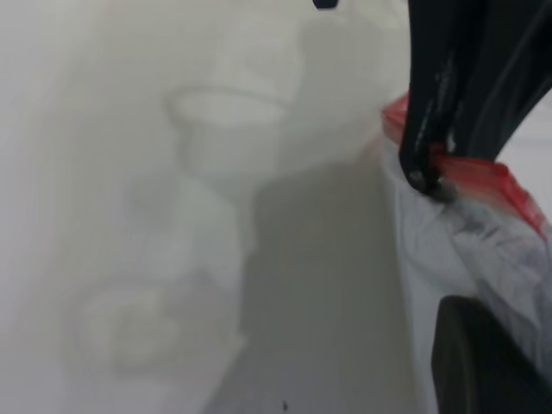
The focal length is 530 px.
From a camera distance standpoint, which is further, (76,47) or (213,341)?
(76,47)

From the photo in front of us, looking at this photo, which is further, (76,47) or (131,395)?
(76,47)

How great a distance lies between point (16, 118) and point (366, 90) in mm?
238

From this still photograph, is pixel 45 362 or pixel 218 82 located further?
pixel 218 82

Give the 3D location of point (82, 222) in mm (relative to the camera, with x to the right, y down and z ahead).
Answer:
(-106, 5, 282)

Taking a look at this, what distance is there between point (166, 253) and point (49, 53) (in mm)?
161

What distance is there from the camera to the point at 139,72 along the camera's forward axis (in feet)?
1.15

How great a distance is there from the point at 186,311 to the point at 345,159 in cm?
15.2

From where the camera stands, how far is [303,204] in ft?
1.08

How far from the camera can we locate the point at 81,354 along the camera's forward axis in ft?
0.81

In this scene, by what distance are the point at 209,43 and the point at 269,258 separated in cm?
17.5

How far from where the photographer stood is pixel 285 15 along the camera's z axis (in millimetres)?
423

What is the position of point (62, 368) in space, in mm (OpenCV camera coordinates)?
(-99, 70, 241)

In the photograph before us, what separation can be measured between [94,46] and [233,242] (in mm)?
169

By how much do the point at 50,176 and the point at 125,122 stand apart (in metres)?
0.06

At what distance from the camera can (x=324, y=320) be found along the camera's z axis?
0.29m

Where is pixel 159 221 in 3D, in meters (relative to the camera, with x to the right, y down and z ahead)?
(-0.069, 0.004, 0.296)

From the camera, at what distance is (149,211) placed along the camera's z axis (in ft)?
0.97

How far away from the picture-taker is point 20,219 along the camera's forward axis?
0.899 ft

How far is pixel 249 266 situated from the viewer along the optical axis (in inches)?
11.65

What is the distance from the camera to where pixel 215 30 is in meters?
0.39
